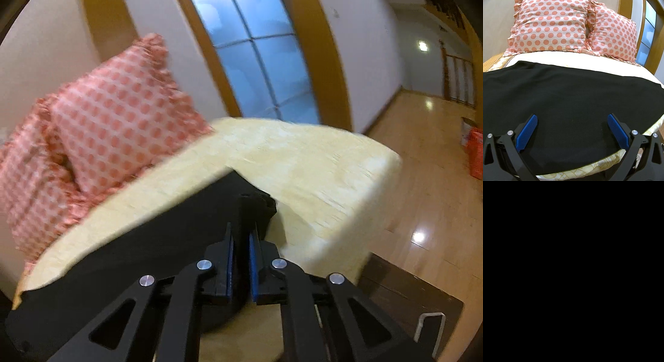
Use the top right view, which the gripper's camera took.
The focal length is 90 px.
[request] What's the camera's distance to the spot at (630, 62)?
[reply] roughly 487 mm
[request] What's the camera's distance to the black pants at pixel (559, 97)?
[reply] roughly 138 mm
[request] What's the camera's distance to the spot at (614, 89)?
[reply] roughly 176 mm
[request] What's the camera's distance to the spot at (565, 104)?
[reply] roughly 130 mm
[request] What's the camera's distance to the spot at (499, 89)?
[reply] roughly 121 mm
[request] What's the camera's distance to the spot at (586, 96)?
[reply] roughly 149 mm
